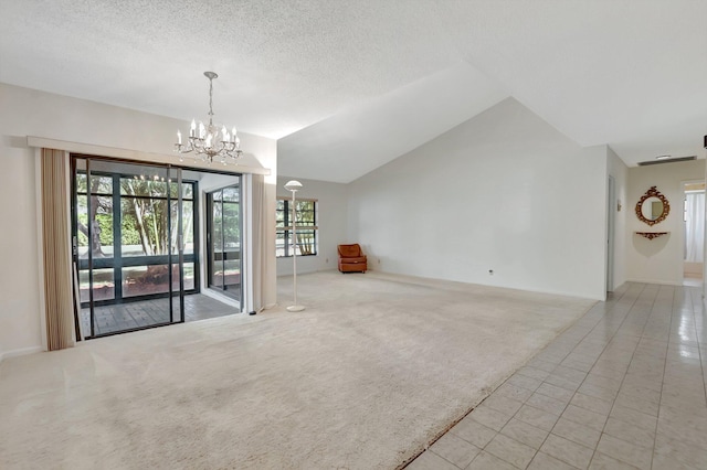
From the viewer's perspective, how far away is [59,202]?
3451 millimetres

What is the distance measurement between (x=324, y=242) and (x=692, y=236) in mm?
10614

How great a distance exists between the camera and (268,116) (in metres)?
4.17

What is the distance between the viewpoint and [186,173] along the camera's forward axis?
589 centimetres

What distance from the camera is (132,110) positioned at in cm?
383

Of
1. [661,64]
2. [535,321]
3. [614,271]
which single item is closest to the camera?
[661,64]

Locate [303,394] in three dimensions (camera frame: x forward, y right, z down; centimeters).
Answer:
(252, -40, 127)

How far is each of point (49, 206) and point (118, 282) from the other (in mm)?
1878

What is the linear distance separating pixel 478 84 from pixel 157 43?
5181 millimetres

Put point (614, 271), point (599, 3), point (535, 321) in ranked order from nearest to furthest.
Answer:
point (599, 3)
point (535, 321)
point (614, 271)

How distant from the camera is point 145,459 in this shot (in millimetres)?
1819

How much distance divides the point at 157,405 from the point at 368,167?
7.73 metres

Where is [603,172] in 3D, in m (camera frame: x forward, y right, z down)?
(5.56, 4.38, -1.09)

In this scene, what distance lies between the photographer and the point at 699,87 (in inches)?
132

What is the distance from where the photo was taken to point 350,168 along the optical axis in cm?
895

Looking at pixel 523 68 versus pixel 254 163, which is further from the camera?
pixel 254 163

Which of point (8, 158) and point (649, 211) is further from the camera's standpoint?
point (649, 211)

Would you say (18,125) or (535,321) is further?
(535,321)

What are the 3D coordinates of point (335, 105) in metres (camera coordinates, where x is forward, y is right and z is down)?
(3.92, -0.23, -1.61)

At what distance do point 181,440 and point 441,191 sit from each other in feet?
23.6

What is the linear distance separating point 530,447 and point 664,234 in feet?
25.9

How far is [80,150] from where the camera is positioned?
3502 mm

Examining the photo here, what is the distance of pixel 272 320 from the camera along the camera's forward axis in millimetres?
4531
